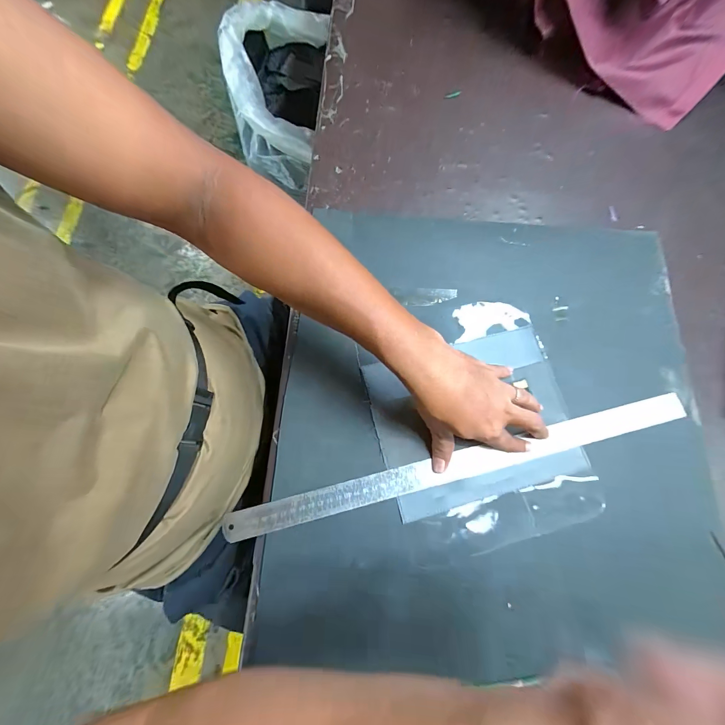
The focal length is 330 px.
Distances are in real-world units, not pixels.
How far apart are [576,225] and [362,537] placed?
0.49m

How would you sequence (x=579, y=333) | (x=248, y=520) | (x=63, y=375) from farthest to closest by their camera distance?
(x=579, y=333)
(x=248, y=520)
(x=63, y=375)

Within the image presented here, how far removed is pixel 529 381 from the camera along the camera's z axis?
38.9cm

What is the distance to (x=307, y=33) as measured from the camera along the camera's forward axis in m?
0.92

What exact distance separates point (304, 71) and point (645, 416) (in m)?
1.20

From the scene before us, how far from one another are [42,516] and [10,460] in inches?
1.73

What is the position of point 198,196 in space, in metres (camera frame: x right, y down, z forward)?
(-0.127, -0.128, 0.252)

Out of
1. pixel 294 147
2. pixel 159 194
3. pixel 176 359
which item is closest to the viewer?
pixel 159 194

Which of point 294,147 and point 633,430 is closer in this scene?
point 633,430

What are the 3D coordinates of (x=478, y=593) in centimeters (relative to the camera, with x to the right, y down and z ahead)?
(11.2, 22.4, 31.4)

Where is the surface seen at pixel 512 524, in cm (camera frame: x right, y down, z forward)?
(16.0, 17.2, 34.6)

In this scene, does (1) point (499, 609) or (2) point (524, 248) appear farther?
(2) point (524, 248)

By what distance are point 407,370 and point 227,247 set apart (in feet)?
0.60

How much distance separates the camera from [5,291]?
0.588 feet

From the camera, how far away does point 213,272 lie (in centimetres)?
129.8

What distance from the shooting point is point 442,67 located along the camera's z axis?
750mm

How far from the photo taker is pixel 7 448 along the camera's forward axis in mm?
175

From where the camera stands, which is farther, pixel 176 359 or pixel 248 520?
pixel 248 520

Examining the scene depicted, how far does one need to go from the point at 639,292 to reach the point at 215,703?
589 millimetres

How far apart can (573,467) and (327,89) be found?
66.2 centimetres

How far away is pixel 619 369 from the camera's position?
393mm

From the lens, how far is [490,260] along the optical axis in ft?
1.43

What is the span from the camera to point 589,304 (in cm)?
42.3
